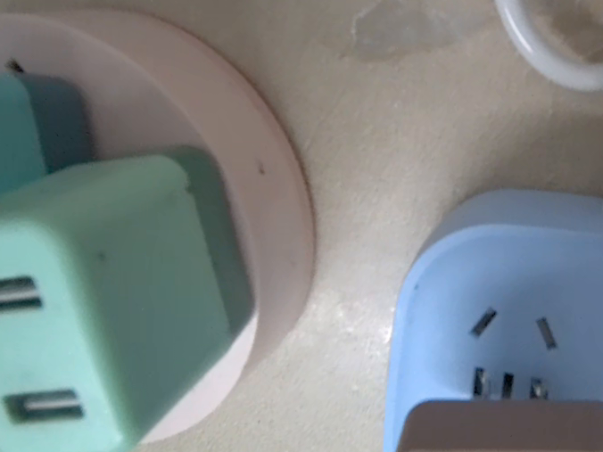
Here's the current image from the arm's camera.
For this image, determine the depth of the blue block at [586, 259].
11.1 centimetres
From the camera's point of view, is pixel [454, 207] more than 30 centimetres away?
no
Length of the straight line joining the blue block at [586, 259] and pixel [454, 207]?
4.5 centimetres
Which has the larger distance to the camera, pixel [98, 376] or pixel [342, 72]?
pixel [342, 72]
In the actual world, pixel [98, 376] is how far from pixel [211, 28]?
8.8 centimetres
Estimate how far from the lens pixel [211, 28] is.
16.4 centimetres
Could you work out the distance between pixel [342, 32] and pixel [204, 386]?
8.7 centimetres
